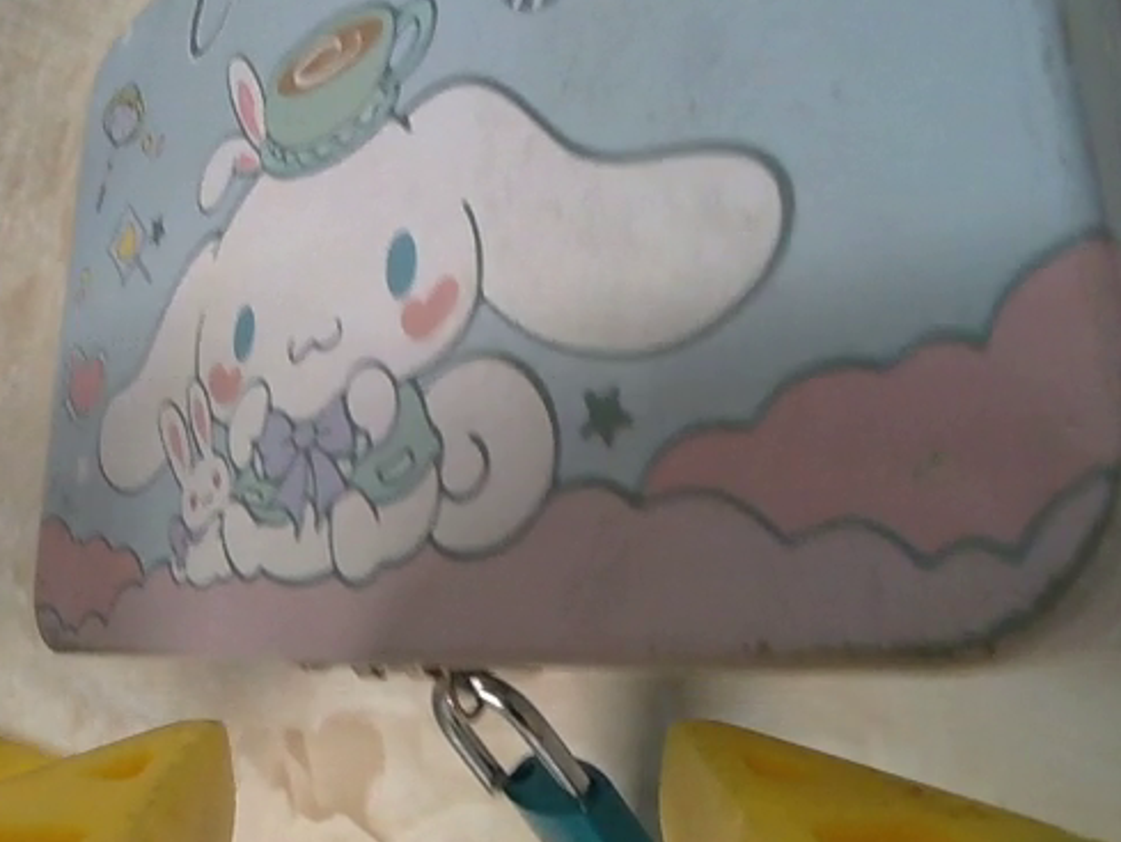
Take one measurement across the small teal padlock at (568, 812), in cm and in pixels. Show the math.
Actual span ~ 1.4 cm
Opposite edges: (538, 835), (611, 781)
Span in the image = sqrt((611 - 538)**2 + (835 - 781)**2) = 91 px
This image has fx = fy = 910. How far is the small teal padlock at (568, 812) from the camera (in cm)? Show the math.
Distance = focal length * actual span / span in the image = 910 * 1.4 / 91 = 14.0 cm
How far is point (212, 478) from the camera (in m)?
0.131
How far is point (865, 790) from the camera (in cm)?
7.3
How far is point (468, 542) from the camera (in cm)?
9.2
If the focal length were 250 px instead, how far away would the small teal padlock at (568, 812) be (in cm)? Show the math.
Distance = focal length * actual span / span in the image = 250 * 1.4 / 91 = 3.8 cm
